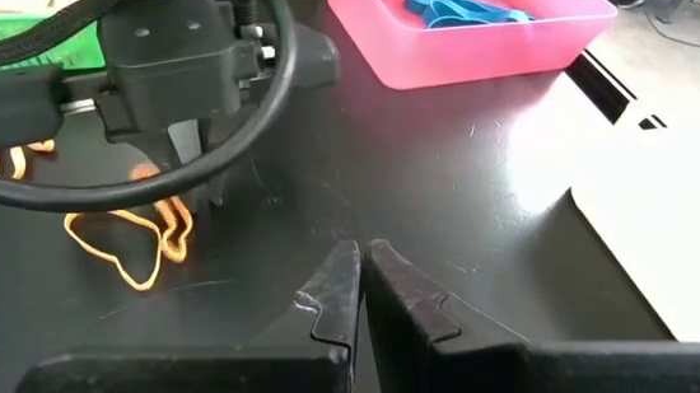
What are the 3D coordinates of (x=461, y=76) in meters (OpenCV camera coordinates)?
(0.106, -0.115, 0.401)

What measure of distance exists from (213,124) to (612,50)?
262.4 cm

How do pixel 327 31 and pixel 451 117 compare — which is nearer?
pixel 451 117

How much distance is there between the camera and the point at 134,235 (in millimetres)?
250

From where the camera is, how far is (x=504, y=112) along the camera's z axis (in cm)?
39.4

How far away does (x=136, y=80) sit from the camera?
0.153 meters

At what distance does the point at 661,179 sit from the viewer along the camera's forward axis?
26.6cm

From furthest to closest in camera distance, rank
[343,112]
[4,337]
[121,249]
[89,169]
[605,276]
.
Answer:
[343,112] > [605,276] > [89,169] > [121,249] > [4,337]

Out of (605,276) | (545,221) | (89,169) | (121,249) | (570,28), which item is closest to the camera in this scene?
(121,249)

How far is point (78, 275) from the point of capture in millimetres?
229

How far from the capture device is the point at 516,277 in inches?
11.23

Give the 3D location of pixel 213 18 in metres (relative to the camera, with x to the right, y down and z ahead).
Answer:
(-0.059, -0.077, 0.175)

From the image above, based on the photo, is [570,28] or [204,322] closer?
[204,322]

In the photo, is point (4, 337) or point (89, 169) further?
point (89, 169)

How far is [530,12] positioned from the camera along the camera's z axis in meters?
0.499

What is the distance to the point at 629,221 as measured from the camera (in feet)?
0.957

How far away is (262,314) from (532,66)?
0.368m

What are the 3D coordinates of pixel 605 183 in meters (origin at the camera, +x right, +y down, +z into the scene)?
(0.183, -0.009, 0.305)

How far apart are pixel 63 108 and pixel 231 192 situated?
11.3 cm

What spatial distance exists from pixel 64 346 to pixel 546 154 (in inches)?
14.79

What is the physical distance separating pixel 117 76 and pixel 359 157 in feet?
0.654

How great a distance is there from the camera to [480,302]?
269mm

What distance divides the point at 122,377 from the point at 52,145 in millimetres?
309
